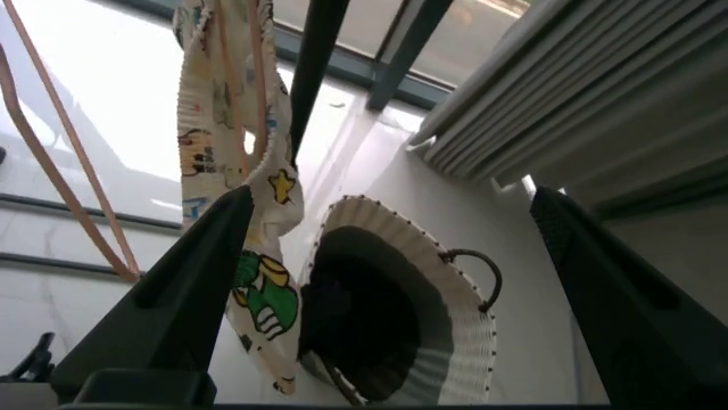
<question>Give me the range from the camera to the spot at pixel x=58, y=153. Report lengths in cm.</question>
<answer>99.5 cm</answer>
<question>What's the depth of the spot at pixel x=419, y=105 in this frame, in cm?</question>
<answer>138.2 cm</answer>
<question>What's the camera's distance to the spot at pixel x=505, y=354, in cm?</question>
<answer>122.6 cm</answer>
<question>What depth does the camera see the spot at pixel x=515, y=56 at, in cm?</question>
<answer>90.4 cm</answer>
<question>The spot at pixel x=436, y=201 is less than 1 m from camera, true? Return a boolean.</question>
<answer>false</answer>
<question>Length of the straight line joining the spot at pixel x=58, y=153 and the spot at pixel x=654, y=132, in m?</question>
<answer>1.661 m</answer>
